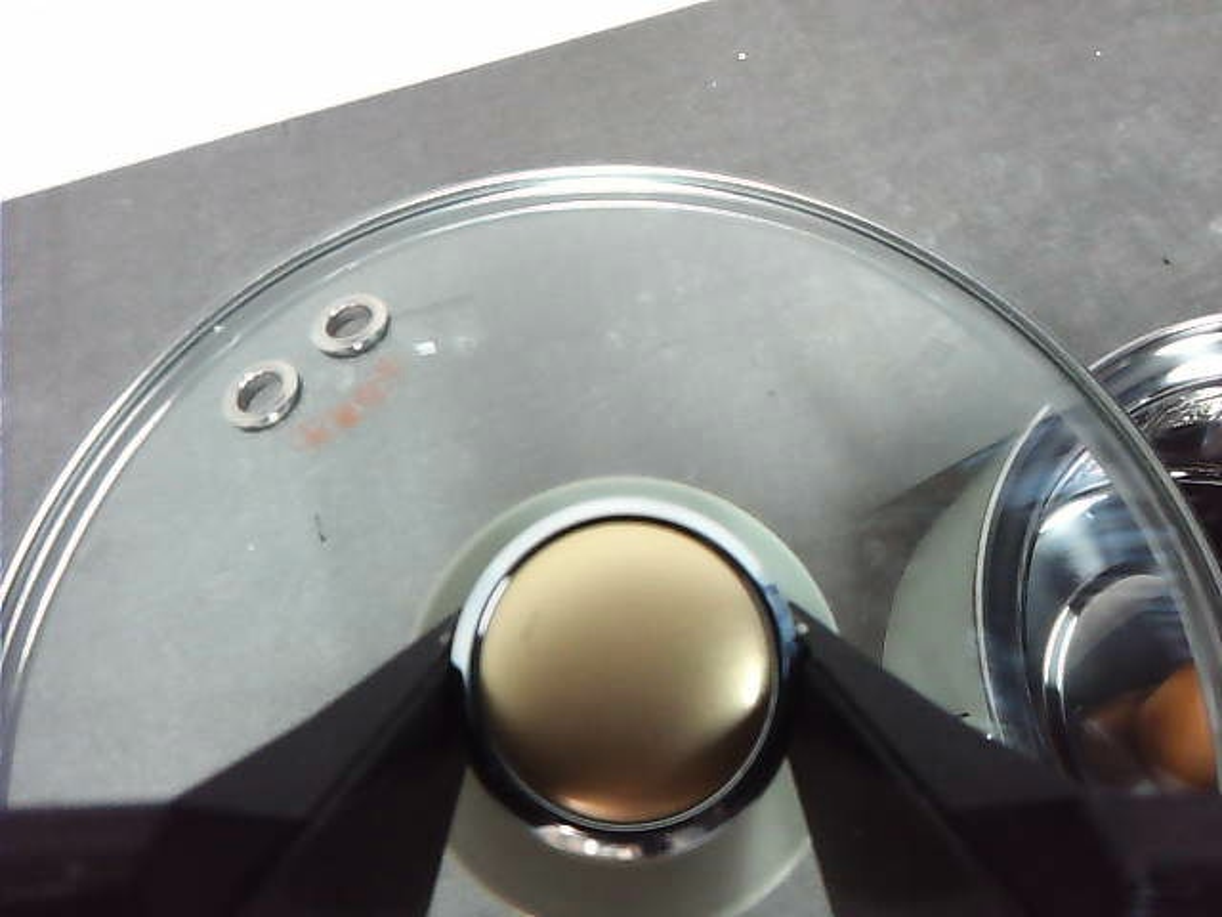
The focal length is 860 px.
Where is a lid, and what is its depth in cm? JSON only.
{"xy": [298, 486], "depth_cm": 45.3}
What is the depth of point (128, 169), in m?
0.559
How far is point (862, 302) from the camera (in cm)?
47.7
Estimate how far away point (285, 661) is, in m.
0.409
